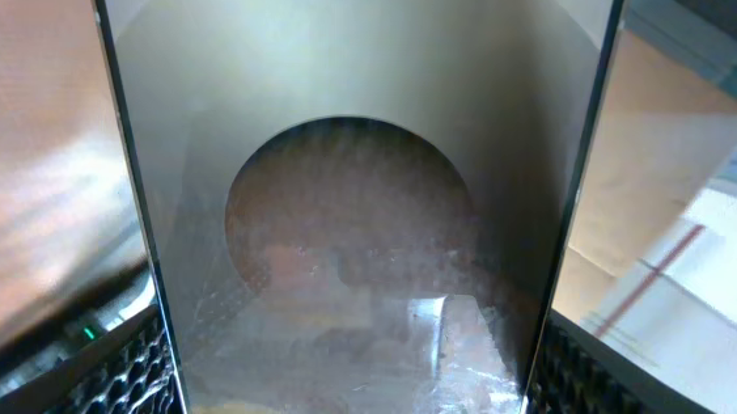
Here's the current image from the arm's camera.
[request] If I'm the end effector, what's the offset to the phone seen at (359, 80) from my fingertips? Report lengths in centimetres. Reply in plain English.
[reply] The fingertips need to go 0.2 cm right, 5.6 cm up and 0.0 cm back.
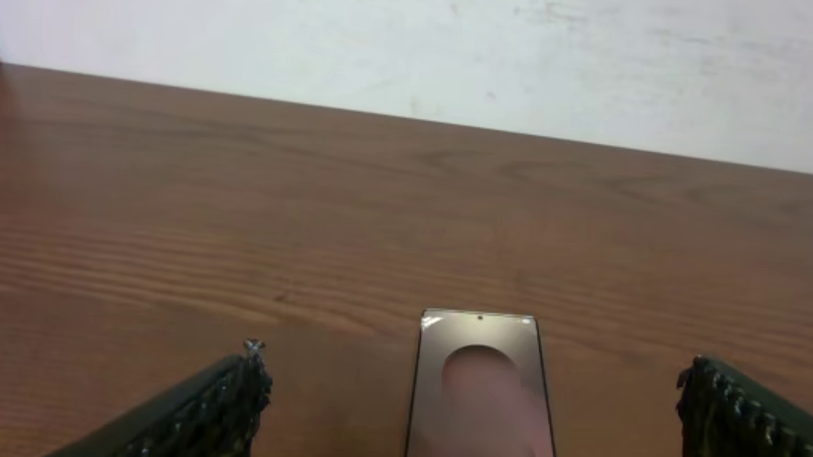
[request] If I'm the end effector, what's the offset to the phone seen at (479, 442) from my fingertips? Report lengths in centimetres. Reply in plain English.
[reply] The fingertips need to go 0.3 cm right, 15.5 cm down and 11.2 cm forward.
